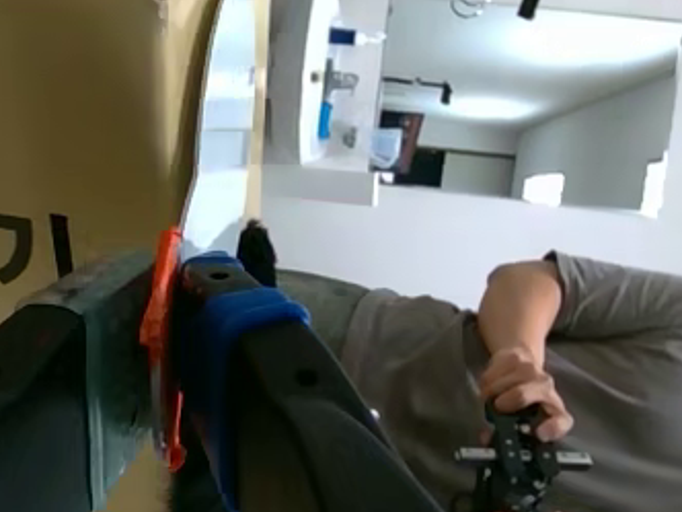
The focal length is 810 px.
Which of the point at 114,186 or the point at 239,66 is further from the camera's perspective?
the point at 239,66

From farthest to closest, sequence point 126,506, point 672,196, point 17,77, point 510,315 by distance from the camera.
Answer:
point 672,196, point 510,315, point 126,506, point 17,77

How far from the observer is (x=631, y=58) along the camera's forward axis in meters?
2.578

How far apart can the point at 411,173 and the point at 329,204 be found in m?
0.300

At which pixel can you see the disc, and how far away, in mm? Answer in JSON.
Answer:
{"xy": [224, 118], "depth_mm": 144}

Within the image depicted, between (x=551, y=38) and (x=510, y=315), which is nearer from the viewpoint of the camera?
(x=510, y=315)

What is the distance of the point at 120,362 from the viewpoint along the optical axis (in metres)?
0.103

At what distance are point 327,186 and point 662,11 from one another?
1.125m

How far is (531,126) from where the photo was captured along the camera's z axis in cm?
265.8

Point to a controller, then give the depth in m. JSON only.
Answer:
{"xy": [524, 457], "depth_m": 0.807}

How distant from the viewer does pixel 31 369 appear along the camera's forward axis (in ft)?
0.263

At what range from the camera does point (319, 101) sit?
2455mm

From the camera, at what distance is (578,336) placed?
1.053 metres

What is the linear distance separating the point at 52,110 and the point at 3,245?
0.031 meters

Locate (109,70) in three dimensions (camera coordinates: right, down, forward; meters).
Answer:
(-0.033, -0.027, 0.112)

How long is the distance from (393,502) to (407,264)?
8.266 feet

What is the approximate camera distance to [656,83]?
8.551 ft

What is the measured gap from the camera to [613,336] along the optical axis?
1.051 m

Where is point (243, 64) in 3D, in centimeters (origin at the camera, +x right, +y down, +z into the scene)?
(-1.9, -3.6, 15.1)
